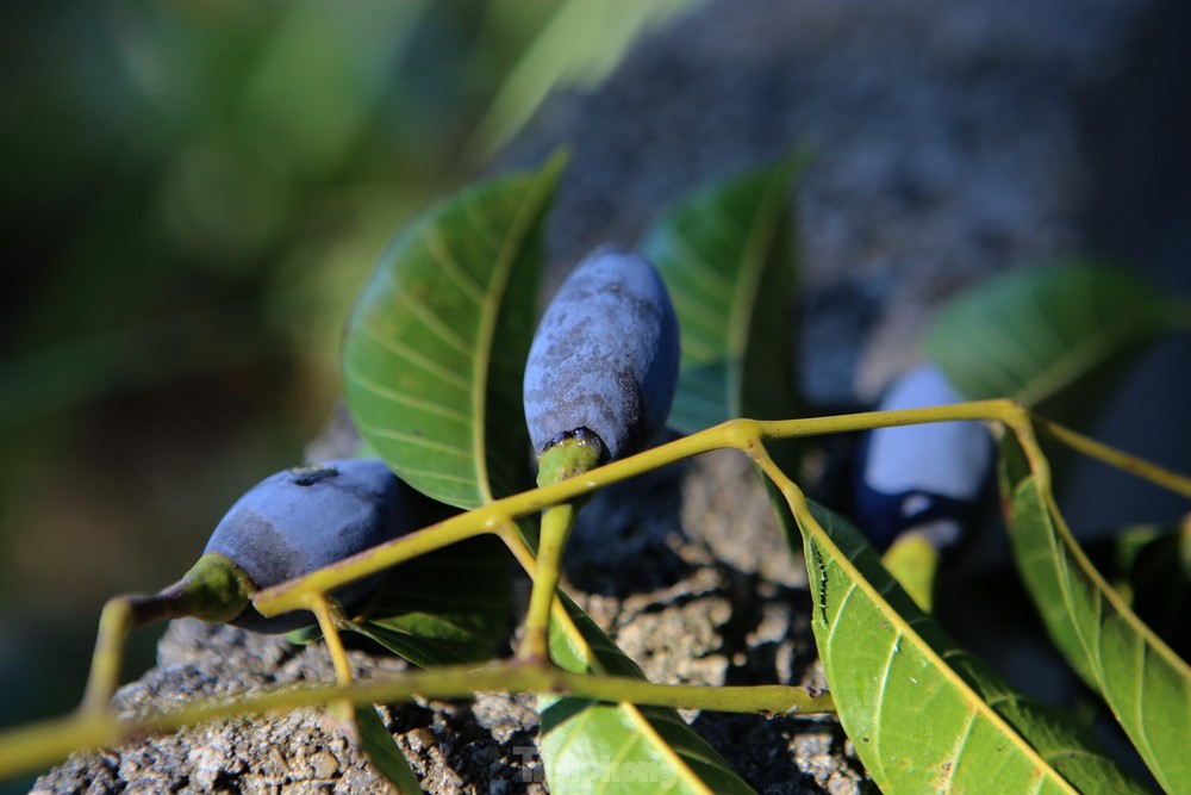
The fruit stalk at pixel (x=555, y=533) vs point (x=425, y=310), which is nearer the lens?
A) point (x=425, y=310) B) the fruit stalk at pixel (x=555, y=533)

B

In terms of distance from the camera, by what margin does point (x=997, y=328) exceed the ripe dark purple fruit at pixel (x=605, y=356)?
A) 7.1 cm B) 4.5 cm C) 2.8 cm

B

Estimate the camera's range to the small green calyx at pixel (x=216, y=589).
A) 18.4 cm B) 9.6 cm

B

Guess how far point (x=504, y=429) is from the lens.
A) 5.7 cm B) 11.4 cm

B

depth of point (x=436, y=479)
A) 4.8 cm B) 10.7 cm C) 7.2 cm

B

